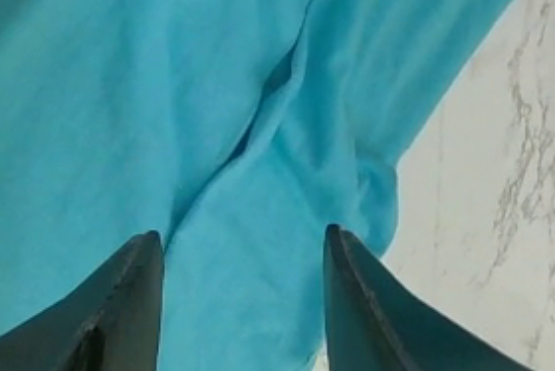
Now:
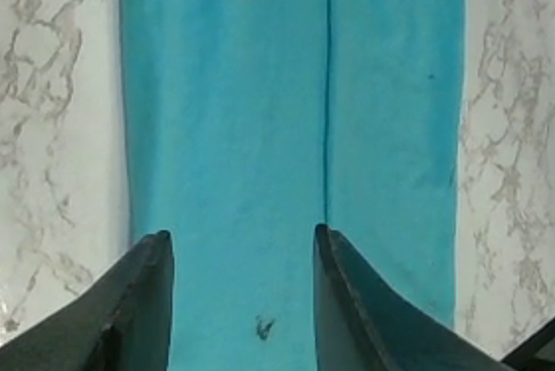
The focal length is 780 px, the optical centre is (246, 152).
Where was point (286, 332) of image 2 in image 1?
hidden
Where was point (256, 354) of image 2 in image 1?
hidden
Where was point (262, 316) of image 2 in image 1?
hidden
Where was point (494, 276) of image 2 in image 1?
out of view
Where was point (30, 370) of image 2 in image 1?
on the gripper
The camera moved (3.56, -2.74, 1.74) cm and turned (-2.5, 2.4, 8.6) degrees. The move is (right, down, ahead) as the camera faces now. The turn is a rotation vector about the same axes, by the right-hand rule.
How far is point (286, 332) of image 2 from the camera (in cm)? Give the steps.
Match in image 1: hidden, so can't triangulate
Depth by eye ~ 36.5 cm
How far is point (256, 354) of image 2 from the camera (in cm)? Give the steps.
Match in image 1: hidden, so can't triangulate
Depth by eye ~ 35.3 cm
